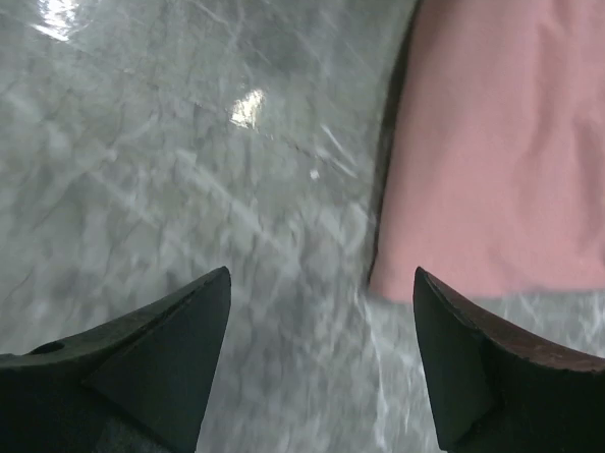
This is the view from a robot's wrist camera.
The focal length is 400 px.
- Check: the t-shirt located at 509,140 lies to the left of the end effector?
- no
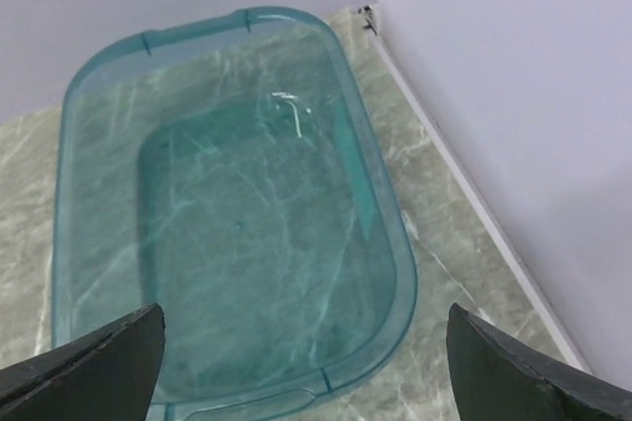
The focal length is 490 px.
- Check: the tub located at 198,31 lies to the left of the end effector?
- yes
